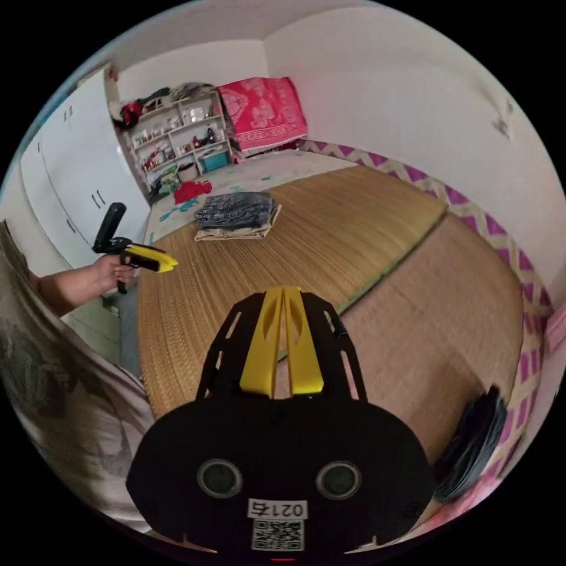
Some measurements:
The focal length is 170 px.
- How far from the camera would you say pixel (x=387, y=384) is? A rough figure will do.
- 14 in
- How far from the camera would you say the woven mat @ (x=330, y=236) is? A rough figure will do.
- 28 in
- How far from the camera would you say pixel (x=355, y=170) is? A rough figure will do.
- 50 in
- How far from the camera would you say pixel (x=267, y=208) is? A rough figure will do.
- 32 in
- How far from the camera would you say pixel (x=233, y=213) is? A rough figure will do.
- 31 in
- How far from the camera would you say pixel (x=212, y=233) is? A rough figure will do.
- 31 in
